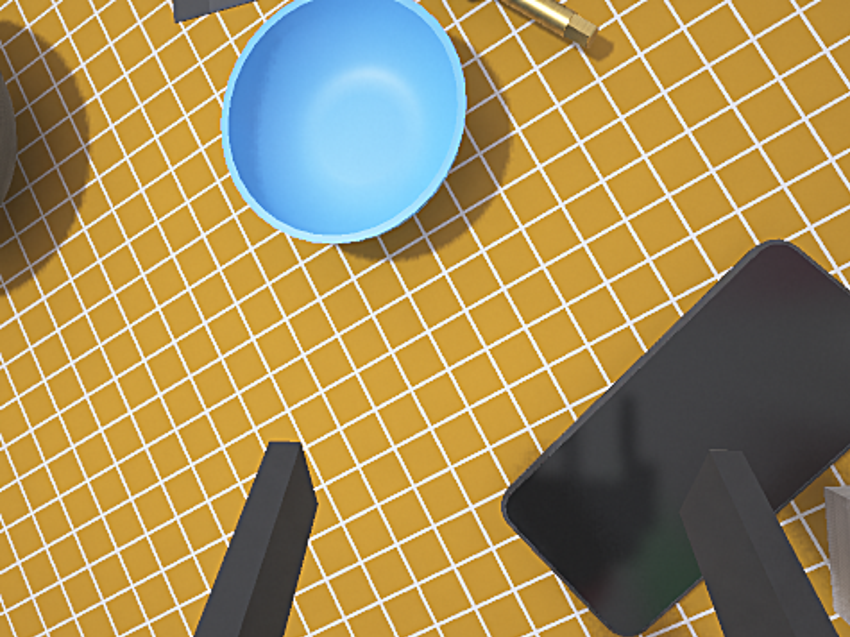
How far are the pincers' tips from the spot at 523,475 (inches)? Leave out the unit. 3.2
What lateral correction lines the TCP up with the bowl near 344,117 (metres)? 0.060 to the left
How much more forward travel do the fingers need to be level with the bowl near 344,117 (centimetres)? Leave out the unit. 15.4
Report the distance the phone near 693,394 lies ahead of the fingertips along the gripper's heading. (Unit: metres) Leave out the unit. 0.060
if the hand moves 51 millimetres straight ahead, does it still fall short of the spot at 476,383 yes
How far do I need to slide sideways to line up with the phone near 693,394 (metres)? 0.073 to the right
